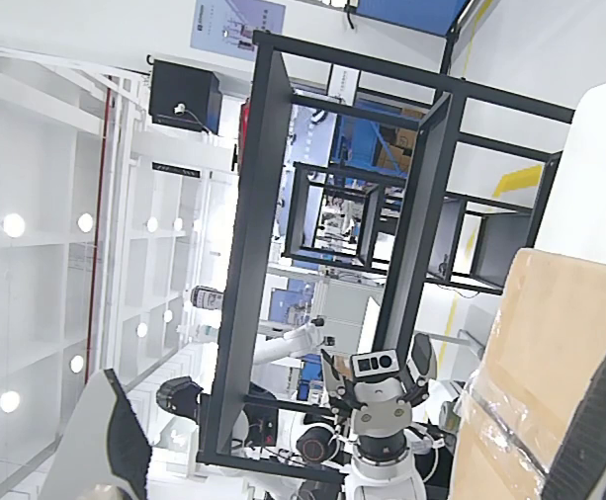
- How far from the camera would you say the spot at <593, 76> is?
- Approximately 68.4 inches
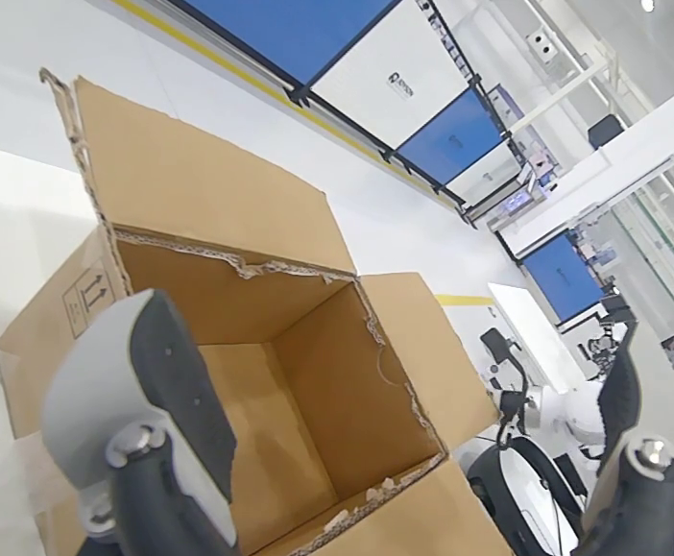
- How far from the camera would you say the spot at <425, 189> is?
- Approximately 200.0 inches
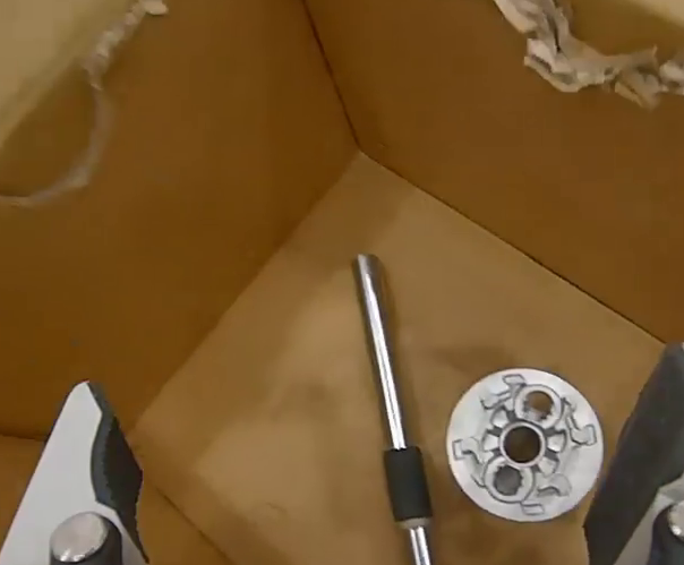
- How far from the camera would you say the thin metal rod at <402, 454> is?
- Approximately 9.7 inches
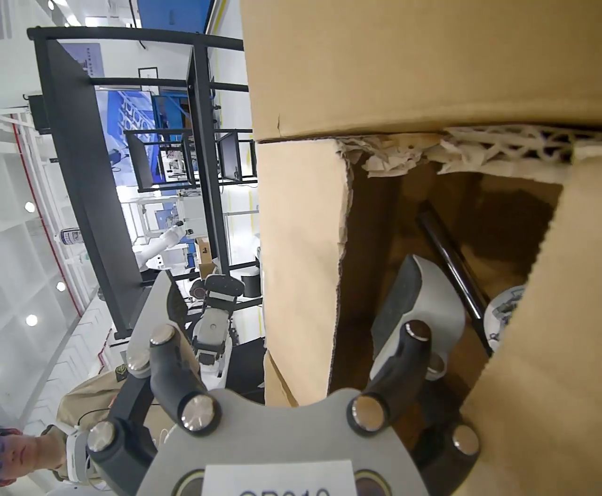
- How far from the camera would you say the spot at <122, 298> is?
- Approximately 25.6 inches
